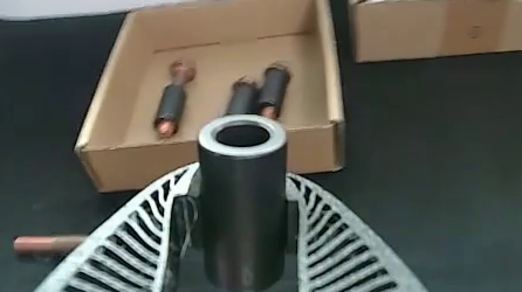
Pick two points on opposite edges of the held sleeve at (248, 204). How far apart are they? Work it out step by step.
Real size ~ 1.9 cm
Edge pixels: (200, 205), (285, 204)
Size in pixels = sqrt((285 - 200)**2 + (205 - 204)**2) = 85 px
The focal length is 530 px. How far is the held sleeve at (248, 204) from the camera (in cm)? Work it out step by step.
Depth = focal length * real size / size in pixels = 530 * 1.9 / 85 = 11.8 cm
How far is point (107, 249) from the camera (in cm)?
10.1
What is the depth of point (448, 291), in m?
0.256
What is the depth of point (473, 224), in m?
0.282
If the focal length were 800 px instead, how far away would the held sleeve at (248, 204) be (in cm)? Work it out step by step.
Depth = focal length * real size / size in pixels = 800 * 1.9 / 85 = 17.9 cm
